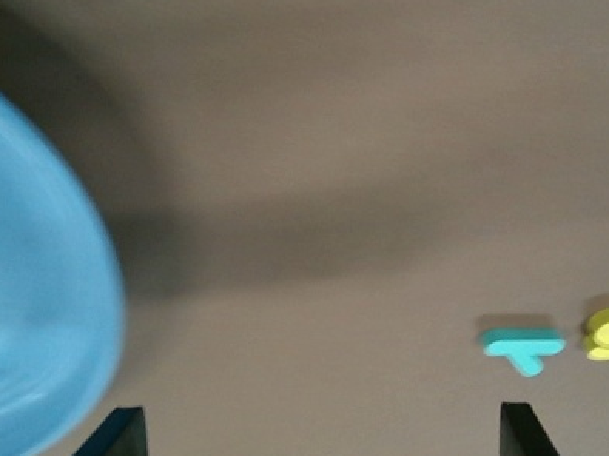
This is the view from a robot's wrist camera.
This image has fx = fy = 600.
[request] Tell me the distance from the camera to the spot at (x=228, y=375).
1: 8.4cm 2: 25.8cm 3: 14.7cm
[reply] 2
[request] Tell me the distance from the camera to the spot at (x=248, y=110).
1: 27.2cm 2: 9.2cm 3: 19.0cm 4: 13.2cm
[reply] 3
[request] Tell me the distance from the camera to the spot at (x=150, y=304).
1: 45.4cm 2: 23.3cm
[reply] 2
